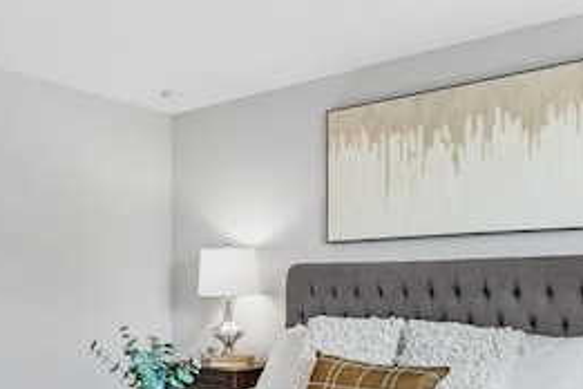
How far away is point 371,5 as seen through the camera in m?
3.27

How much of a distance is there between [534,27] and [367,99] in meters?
1.00

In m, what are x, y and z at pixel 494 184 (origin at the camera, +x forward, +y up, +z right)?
(3.43, 0.04, 1.02)

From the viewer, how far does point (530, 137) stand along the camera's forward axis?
132 inches

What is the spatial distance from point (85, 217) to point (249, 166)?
3.72 ft

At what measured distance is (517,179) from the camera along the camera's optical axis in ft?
11.0

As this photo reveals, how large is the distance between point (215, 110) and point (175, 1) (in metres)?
1.67

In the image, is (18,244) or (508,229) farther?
(18,244)

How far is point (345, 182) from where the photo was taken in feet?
13.2

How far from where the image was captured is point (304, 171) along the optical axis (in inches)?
170

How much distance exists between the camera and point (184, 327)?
488 cm

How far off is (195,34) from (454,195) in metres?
1.57

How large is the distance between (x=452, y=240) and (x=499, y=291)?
0.44 metres

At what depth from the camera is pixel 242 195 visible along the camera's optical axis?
4627 millimetres

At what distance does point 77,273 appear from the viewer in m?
4.46

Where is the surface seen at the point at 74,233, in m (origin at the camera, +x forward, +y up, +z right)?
(4.49, -0.27, -1.41)

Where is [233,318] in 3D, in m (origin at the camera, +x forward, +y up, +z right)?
(4.53, -0.85, -0.39)

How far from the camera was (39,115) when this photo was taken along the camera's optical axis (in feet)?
14.4

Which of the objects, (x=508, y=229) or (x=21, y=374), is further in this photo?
(x=21, y=374)

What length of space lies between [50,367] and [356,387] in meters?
2.42

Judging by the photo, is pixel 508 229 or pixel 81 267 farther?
pixel 81 267
